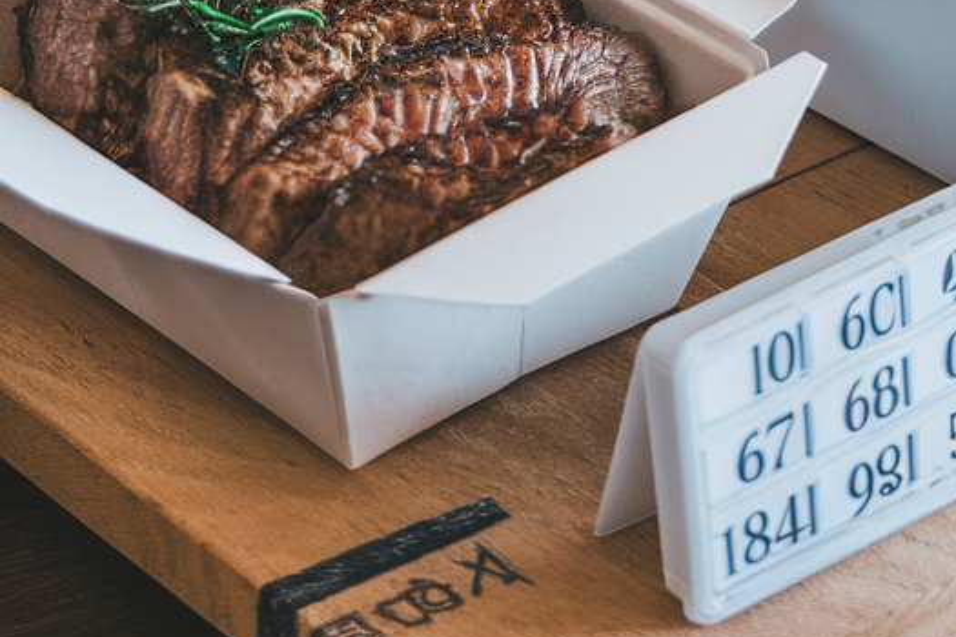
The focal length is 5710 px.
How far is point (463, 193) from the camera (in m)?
1.141
